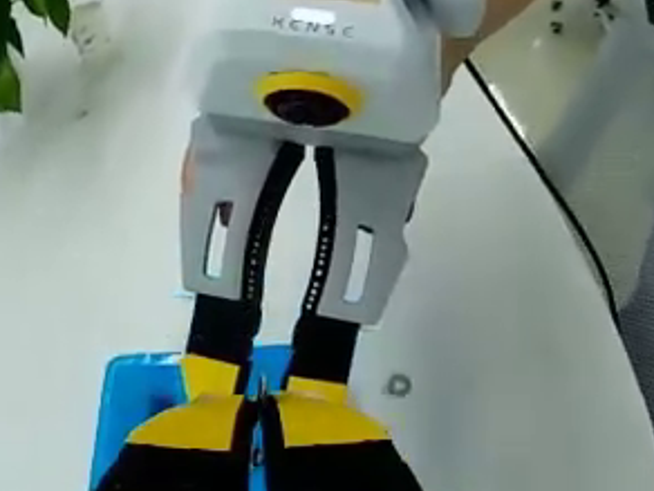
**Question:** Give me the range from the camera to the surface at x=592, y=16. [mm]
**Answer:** Looks like 2273 millimetres.

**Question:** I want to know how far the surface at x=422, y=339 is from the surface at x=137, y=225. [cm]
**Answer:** 26.2 centimetres

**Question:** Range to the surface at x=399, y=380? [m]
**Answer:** Estimated at 0.297 metres.

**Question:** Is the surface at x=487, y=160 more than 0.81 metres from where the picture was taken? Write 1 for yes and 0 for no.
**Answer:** 0

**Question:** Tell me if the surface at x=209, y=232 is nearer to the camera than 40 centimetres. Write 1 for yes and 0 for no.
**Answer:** 1

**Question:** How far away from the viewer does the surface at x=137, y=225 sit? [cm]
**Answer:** Roughly 40.0 centimetres from the viewpoint.

